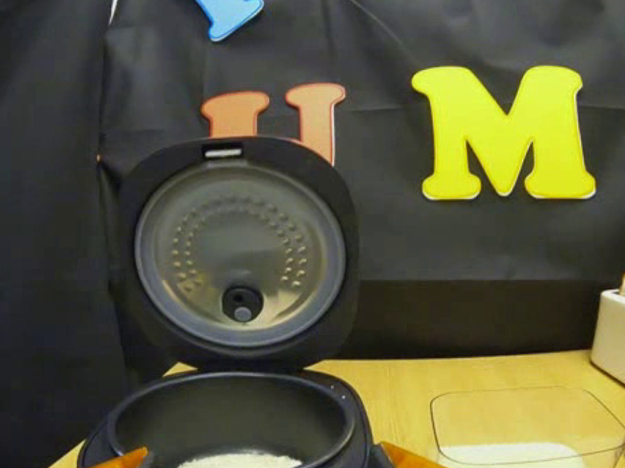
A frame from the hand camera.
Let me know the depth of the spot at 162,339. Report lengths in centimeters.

Around 37.8 cm.

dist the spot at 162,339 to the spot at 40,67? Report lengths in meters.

Around 0.862 m.

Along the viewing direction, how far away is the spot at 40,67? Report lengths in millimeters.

Around 807 mm.

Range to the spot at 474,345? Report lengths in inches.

Around 30.7 in.

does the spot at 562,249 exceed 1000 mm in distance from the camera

No.

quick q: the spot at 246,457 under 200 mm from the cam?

No.

